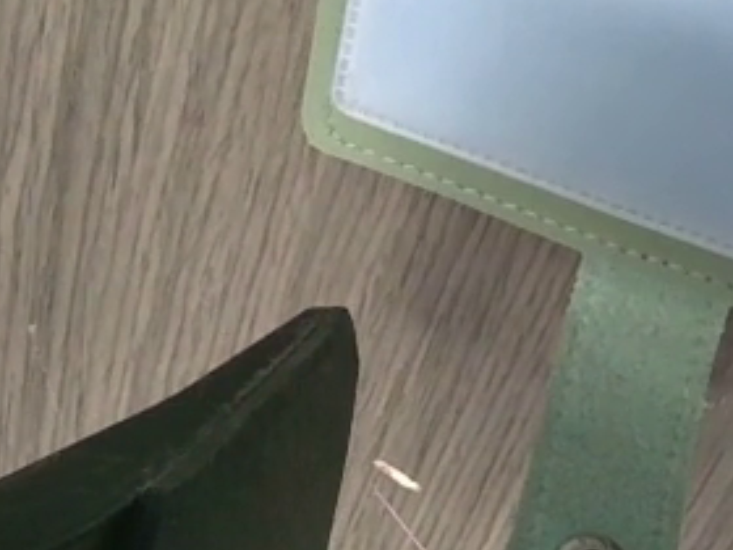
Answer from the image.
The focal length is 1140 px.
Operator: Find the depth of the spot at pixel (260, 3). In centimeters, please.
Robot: The depth is 15.4 centimeters.
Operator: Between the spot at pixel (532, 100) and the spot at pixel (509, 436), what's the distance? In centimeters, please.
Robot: Close to 6.5 centimeters.
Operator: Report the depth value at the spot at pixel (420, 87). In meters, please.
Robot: 0.138 meters or so.
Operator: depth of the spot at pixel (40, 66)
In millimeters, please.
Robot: Somewhere near 173 millimeters.
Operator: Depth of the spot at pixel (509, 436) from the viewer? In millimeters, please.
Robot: The spot at pixel (509, 436) sits about 178 millimeters away.
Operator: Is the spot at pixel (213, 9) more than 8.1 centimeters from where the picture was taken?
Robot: yes
